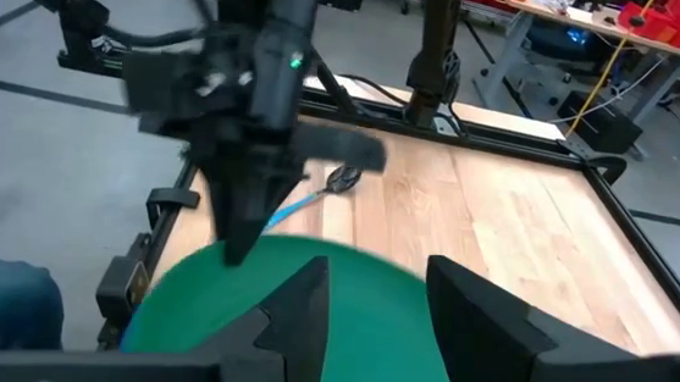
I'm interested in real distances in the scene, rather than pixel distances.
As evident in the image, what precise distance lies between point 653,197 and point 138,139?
3.081 meters

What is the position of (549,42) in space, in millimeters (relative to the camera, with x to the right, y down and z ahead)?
(1619, -1147, 3063)

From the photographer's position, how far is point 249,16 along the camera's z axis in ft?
0.773

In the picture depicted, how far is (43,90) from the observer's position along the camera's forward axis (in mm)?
2030

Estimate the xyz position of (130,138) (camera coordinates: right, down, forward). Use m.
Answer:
(-1.008, -0.251, 1.890)

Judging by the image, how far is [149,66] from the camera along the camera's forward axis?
0.197 m

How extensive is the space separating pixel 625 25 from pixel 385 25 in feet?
6.801

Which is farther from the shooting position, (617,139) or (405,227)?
(617,139)

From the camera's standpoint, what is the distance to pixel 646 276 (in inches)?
23.98

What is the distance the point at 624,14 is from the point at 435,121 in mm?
2538

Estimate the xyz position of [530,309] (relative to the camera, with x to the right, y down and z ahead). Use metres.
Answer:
(0.035, 0.022, 0.072)

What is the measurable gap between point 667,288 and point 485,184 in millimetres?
309

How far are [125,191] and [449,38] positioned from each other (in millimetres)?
1505

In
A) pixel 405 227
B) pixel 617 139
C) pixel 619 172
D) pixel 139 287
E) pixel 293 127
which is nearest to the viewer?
pixel 293 127

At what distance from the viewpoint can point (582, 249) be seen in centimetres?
62.2

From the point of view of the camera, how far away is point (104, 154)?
1778 millimetres

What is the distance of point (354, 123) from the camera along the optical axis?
74.4cm

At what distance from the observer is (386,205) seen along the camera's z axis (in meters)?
0.594

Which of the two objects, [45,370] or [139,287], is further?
[139,287]

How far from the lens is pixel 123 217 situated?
60.40 inches

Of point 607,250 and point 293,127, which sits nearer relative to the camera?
point 293,127

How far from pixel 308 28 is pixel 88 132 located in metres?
2.004

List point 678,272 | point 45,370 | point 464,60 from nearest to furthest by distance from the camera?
1. point 45,370
2. point 678,272
3. point 464,60
